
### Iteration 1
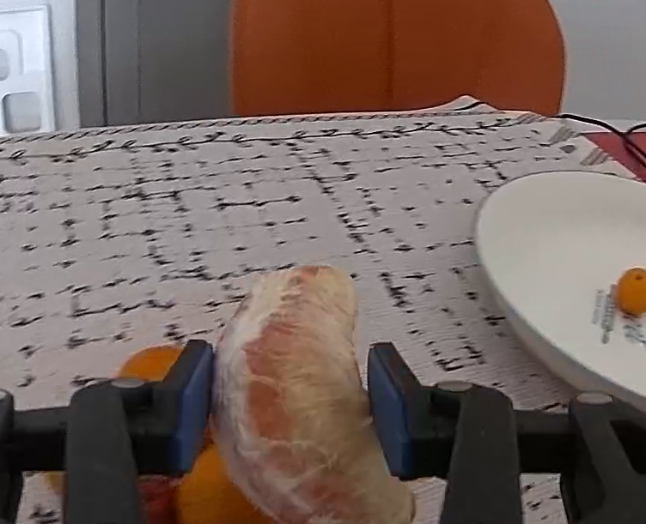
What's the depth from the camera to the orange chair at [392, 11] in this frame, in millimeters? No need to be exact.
759 mm.

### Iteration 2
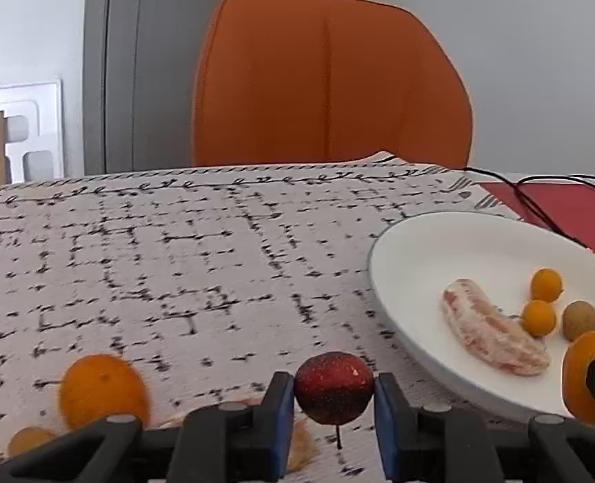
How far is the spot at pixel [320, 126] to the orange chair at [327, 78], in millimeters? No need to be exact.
Straight line: 77 mm.
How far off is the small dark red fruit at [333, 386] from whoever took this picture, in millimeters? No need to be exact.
The camera is 133 mm from the small dark red fruit at [333, 386].
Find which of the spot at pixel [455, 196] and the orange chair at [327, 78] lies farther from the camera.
The orange chair at [327, 78], I'd say.
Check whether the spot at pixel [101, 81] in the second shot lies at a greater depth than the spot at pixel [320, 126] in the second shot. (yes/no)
yes

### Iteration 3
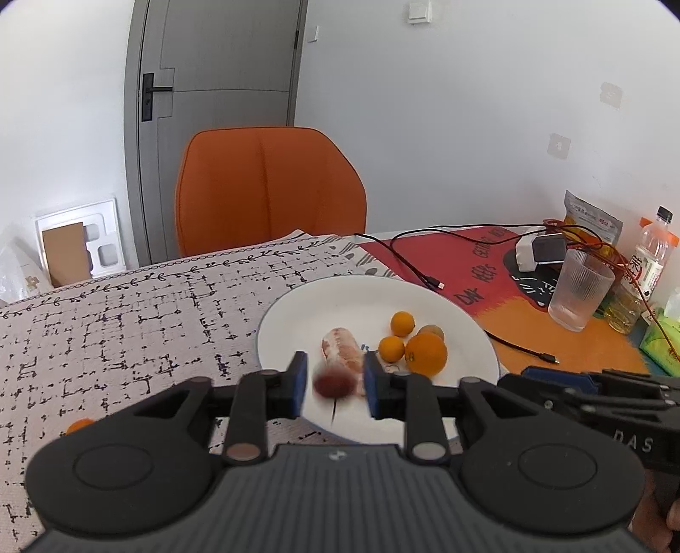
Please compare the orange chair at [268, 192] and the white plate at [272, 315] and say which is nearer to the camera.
It looks like the white plate is nearer.
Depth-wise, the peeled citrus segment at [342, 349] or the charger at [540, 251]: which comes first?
That would be the peeled citrus segment.

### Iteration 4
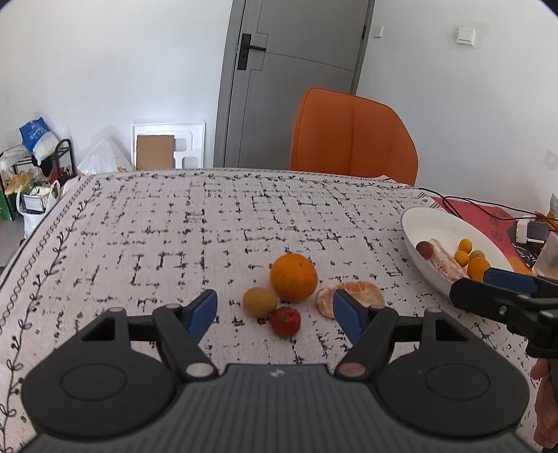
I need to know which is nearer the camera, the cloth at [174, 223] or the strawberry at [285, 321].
The strawberry is closer to the camera.

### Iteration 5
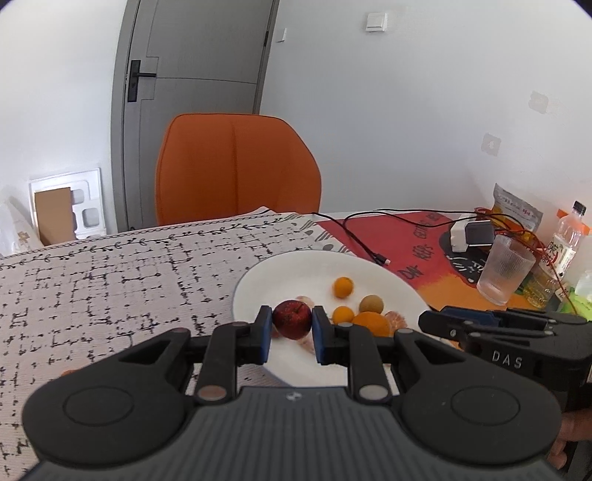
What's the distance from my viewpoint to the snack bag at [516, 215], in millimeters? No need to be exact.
Maybe 485 mm.
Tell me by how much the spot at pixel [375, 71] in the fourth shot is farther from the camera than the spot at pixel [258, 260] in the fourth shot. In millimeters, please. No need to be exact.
Close to 1041 mm.

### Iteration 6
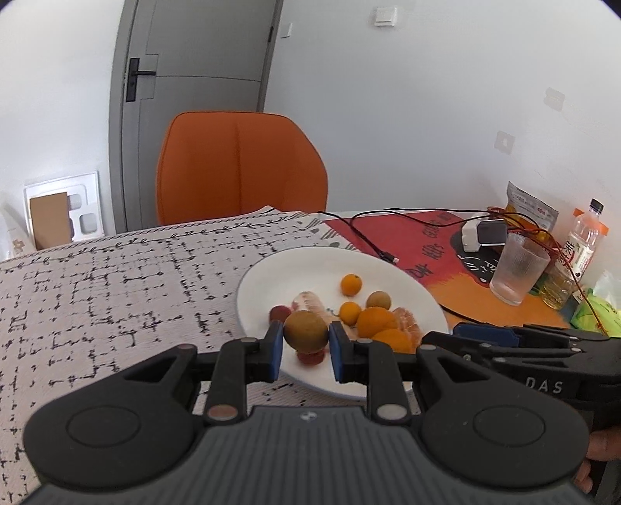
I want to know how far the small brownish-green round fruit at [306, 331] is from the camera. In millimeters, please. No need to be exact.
Around 136 mm.
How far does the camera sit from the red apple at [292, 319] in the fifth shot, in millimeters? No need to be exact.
134 mm from the camera.
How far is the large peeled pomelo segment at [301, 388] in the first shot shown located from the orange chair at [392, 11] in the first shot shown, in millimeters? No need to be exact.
Roughly 723 mm in a straight line.
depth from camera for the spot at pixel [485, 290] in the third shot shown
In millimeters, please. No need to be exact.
Somewhere near 436 mm.
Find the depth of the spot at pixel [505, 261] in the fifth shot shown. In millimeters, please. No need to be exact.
The spot at pixel [505, 261] in the fifth shot shown sits about 344 mm away.
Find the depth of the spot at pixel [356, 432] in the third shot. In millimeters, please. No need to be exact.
That's 193 mm.
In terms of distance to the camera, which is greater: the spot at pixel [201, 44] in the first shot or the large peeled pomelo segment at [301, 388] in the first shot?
the spot at pixel [201, 44] in the first shot
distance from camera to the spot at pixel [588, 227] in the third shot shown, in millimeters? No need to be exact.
Estimated at 480 mm.
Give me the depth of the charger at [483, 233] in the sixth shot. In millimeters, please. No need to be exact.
508 mm from the camera.
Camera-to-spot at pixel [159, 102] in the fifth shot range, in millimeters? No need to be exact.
Close to 1204 mm.
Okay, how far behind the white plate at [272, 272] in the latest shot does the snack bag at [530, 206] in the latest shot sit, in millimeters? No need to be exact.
Close to 207 mm.
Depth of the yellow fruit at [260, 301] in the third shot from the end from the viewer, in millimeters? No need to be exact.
Close to 198 mm.
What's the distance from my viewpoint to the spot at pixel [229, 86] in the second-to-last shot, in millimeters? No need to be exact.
1374 mm or so.
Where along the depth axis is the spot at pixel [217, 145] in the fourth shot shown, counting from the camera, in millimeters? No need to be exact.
I'd say 1546 mm.
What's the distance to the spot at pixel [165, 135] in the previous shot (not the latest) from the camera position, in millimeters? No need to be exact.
The spot at pixel [165, 135] in the previous shot (not the latest) sits about 546 mm away.
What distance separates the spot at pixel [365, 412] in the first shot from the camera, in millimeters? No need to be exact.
Roughly 130 mm from the viewpoint.
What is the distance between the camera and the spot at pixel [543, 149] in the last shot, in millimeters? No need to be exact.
Approximately 507 mm.
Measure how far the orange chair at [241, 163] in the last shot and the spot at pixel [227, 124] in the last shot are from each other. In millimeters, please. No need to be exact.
Straight line: 112 mm.
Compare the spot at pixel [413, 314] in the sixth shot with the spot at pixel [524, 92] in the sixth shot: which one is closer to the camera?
The spot at pixel [413, 314] in the sixth shot is nearer.
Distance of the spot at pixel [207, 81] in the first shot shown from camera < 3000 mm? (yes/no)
yes
